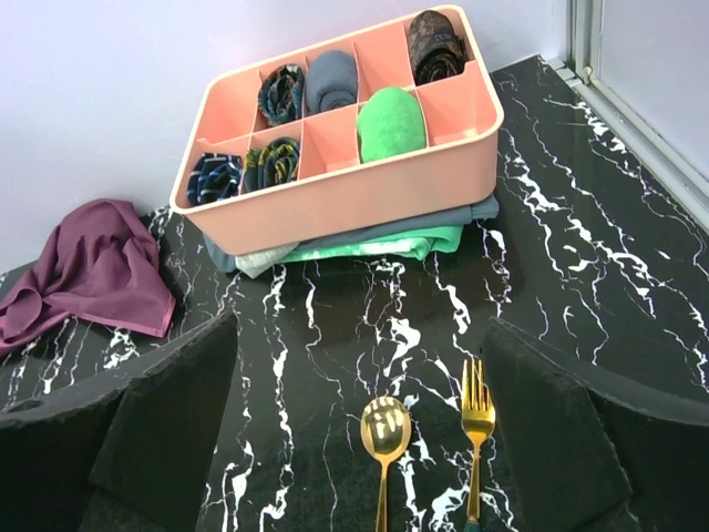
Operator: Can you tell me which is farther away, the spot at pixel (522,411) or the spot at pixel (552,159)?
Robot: spot at pixel (552,159)
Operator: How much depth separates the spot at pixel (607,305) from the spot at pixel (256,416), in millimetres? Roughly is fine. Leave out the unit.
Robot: 55
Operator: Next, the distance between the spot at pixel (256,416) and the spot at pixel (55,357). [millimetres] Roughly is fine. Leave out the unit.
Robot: 339
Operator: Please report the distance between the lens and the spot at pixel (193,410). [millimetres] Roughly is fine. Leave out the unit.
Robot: 113
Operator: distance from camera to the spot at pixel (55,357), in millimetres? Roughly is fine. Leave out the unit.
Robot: 554
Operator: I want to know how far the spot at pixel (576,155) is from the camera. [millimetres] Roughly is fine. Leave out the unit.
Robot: 443
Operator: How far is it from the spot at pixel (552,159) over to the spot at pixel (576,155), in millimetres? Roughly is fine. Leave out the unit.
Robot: 23
